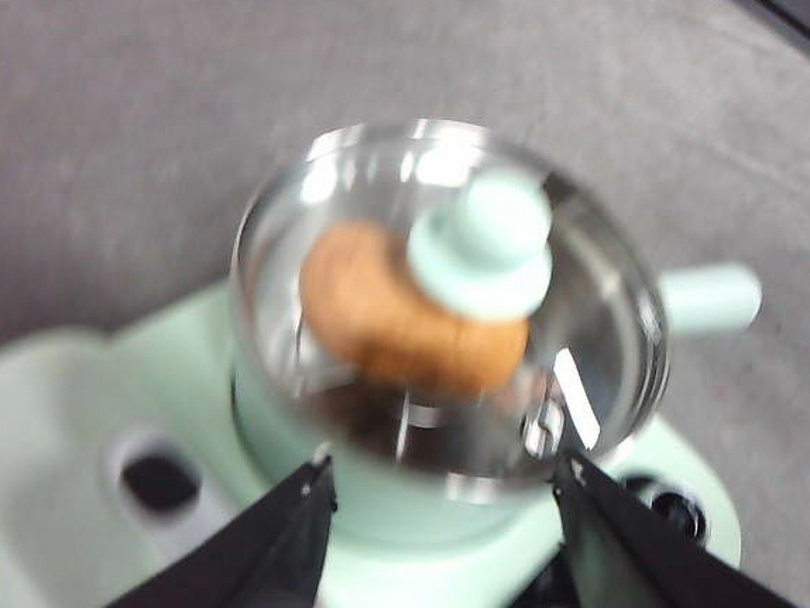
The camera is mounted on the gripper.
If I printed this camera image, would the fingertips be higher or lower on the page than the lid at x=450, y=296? Lower
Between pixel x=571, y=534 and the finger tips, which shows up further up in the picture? The finger tips
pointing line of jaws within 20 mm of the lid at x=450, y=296 Yes
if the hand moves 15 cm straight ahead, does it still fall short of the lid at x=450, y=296 No
